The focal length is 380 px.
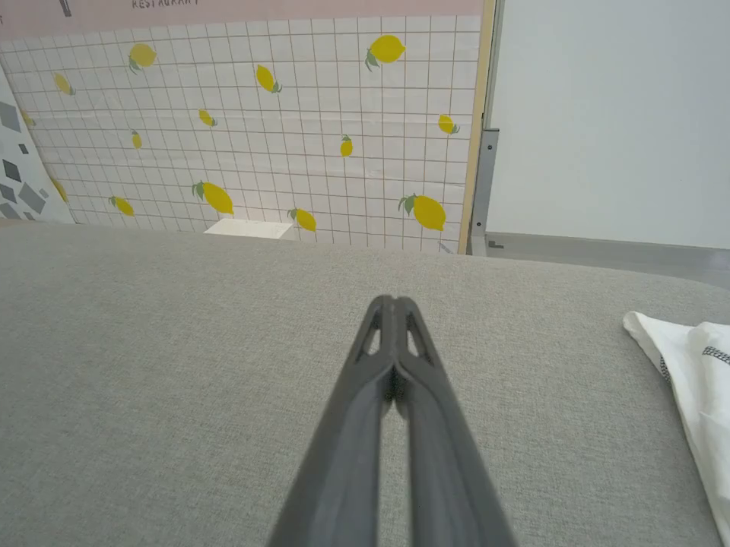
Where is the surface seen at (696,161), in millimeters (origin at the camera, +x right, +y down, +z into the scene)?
(822, -278, 870)

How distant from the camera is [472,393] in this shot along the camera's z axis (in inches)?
9.92

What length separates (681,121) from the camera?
2.738 feet

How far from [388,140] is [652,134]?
2.115 feet

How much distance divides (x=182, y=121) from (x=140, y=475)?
97.1cm

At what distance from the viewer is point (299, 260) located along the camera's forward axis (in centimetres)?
42.5

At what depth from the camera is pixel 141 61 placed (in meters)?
0.912

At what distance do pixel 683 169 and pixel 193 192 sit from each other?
1306mm

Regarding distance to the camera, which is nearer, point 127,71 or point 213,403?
point 213,403

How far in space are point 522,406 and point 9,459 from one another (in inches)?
12.86

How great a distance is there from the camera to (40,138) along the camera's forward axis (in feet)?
3.659

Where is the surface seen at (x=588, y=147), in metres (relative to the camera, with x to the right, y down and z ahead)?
(0.567, -0.319, 0.919)

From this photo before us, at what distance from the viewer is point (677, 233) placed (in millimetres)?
972

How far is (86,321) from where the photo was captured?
0.337 m

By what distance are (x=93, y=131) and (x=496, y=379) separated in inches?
49.60

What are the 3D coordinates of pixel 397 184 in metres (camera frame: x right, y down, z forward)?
(0.081, -0.217, 0.919)

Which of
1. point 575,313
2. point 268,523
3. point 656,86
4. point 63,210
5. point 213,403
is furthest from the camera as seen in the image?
point 63,210

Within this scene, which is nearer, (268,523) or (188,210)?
(268,523)

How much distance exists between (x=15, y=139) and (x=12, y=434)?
1.320 metres

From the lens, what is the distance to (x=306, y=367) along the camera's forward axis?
28.1 centimetres

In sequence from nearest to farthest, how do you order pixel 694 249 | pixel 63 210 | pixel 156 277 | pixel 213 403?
pixel 213 403, pixel 156 277, pixel 694 249, pixel 63 210

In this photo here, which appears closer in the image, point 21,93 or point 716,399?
point 716,399

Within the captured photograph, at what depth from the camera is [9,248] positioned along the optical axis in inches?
19.45
